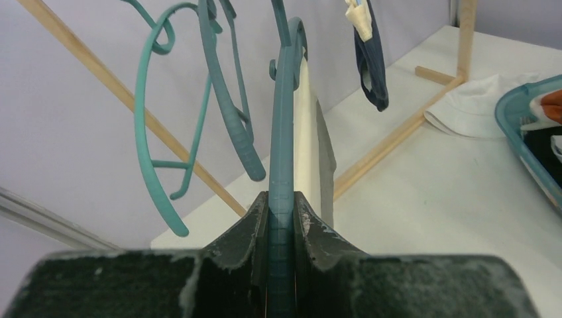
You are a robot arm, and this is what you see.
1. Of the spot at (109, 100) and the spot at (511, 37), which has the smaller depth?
The spot at (109, 100) is nearer the lens.
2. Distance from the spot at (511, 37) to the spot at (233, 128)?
Somewhere around 37.6 inches.
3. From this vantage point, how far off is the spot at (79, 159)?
It's roughly 23.5 inches from the lens.
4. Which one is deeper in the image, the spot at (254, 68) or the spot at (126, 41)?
The spot at (254, 68) is further away.
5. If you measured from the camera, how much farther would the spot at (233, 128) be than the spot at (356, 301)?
5.8 inches farther.
